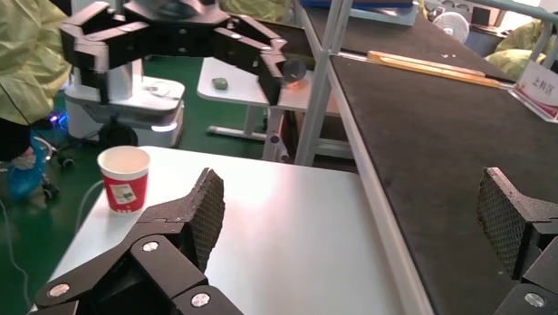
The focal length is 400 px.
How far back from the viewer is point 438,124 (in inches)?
32.00

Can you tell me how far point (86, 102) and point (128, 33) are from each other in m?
2.176

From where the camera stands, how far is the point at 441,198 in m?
0.568

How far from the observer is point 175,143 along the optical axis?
246.8 cm

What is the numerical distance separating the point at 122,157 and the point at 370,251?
0.501 metres

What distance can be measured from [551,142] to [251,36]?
81.2 cm

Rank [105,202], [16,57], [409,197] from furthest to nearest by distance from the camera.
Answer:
1. [16,57]
2. [105,202]
3. [409,197]

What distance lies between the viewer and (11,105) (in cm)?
157.6

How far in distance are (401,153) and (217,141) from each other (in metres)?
2.011

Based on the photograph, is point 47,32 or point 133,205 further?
point 47,32

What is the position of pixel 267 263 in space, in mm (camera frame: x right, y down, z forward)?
(-19, 189, 710)

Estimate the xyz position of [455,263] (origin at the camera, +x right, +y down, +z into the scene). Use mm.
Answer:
(211, 128, 452)

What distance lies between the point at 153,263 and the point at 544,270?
3.58 inches

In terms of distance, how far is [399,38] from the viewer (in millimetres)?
1479

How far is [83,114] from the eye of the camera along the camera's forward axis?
229.5 centimetres

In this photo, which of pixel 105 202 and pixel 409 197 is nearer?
pixel 409 197

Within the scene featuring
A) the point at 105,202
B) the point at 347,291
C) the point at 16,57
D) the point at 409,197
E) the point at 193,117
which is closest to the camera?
the point at 409,197

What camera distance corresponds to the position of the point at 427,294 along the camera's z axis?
41.1 cm

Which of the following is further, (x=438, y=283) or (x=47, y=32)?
(x=47, y=32)

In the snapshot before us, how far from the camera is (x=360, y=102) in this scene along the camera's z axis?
2.764 feet

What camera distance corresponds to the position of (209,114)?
2.897 meters

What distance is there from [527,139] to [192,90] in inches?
106.79

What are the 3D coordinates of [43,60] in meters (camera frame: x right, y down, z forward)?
(-0.942, -0.394, 1.699)
